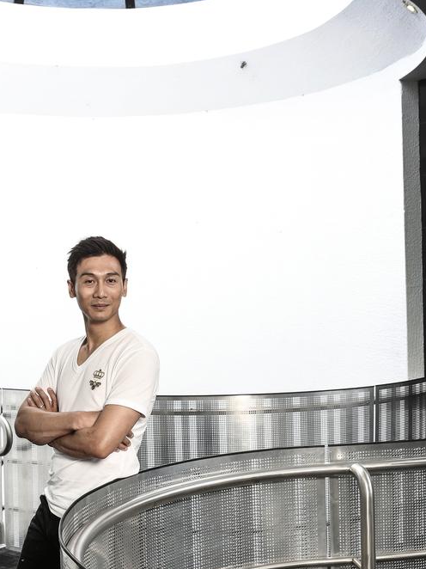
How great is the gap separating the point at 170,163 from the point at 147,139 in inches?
17.6

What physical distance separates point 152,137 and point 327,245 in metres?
2.74

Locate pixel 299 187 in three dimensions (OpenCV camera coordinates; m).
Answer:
(1.01, -1.14, 9.40)

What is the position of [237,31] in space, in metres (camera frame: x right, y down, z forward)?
(0.29, -3.00, 9.45)

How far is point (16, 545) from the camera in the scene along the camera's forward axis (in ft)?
20.8

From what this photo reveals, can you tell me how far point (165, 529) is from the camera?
2.66 meters

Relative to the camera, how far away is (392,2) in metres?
7.47

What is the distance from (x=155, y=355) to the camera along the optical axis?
3.19m

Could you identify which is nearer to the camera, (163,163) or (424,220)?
(424,220)

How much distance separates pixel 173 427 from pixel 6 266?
4.98m

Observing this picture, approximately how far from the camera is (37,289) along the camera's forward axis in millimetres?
10484

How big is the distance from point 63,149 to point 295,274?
349cm

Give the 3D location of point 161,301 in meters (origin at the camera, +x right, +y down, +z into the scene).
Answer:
(-0.65, 0.21, 10.18)

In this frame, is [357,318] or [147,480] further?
[357,318]

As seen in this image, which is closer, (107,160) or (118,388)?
(118,388)

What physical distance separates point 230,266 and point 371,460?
6.74 m

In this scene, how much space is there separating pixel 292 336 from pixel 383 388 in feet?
9.17

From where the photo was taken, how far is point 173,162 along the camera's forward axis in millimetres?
10166

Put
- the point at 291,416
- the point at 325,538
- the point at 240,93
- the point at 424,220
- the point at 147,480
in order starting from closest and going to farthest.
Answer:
1. the point at 147,480
2. the point at 325,538
3. the point at 291,416
4. the point at 424,220
5. the point at 240,93

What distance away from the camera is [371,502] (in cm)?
295

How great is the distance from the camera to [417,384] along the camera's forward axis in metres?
7.03

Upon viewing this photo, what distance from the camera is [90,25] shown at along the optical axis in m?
9.92

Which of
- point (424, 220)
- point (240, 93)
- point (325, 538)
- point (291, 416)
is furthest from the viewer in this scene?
point (240, 93)
